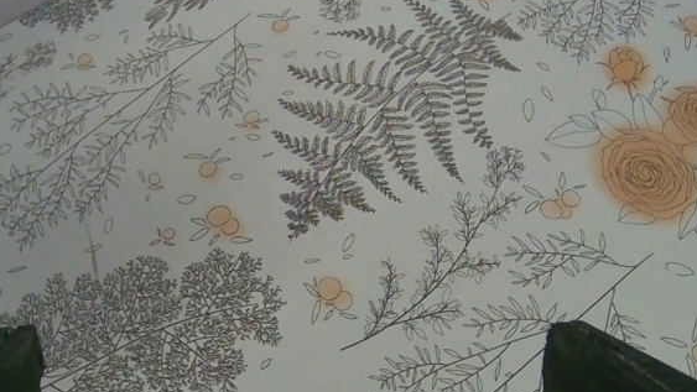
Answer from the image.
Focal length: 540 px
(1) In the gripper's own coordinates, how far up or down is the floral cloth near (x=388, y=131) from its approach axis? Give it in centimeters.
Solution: You'd move 2.5 centimeters down.
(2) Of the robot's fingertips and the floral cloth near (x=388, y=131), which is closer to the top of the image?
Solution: The floral cloth near (x=388, y=131) is closer to the top edge than the robot's fingertips.
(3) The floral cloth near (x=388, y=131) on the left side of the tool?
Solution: no
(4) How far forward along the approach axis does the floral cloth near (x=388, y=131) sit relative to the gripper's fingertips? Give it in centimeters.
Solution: 16.8 centimeters or so.
